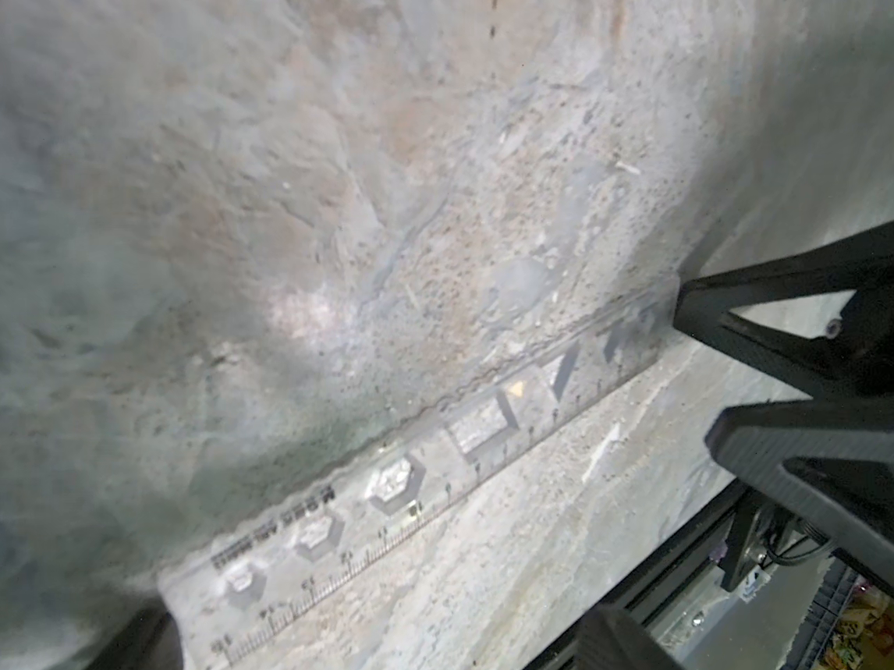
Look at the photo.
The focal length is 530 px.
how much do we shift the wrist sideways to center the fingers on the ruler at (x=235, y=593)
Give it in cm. The sideways correction needed to align the end effector with the ruler at (x=235, y=593) is 2.9 cm to the left.
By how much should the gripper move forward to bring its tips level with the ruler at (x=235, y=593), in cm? Looking down the gripper's axis, the fingertips are behind the ruler at (x=235, y=593) by 1.0 cm.
